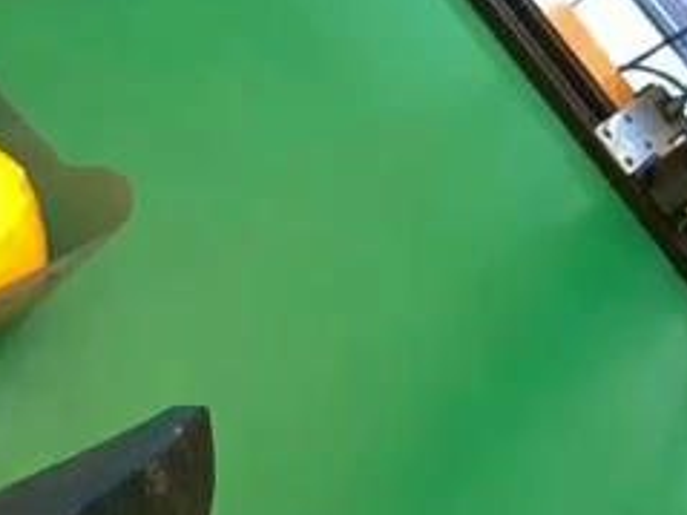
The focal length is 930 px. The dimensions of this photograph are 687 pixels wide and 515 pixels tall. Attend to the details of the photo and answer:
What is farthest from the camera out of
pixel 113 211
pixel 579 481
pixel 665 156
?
pixel 665 156

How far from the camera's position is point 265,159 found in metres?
0.57

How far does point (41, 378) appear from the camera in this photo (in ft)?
1.36

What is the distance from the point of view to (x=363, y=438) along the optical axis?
1.636 ft

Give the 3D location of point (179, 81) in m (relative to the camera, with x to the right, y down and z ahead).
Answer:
(-0.094, -0.102, 0.557)

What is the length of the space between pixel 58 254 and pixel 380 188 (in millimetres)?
265

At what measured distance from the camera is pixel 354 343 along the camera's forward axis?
0.53 m

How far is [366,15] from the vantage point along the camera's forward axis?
27.91 inches

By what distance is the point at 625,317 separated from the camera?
0.71 meters

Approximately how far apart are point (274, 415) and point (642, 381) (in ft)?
1.09

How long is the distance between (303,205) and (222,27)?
0.437 feet

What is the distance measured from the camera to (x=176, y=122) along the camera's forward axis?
1.769 feet

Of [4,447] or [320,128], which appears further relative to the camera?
[320,128]

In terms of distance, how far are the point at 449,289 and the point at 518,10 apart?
1.134 feet

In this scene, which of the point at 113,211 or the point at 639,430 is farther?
the point at 639,430

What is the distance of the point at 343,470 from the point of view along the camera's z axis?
480 mm

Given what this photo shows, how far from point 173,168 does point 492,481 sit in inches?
10.03

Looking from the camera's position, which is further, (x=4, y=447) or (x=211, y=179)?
(x=211, y=179)

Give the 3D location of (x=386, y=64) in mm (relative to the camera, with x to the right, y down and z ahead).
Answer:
(33, -141, 691)

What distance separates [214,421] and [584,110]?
497 millimetres

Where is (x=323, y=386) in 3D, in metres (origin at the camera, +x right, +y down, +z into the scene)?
(-0.010, 0.070, 0.501)

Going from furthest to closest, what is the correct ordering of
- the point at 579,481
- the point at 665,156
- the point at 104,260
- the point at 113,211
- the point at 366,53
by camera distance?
the point at 665,156
the point at 366,53
the point at 579,481
the point at 104,260
the point at 113,211

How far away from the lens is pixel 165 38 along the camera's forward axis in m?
0.57
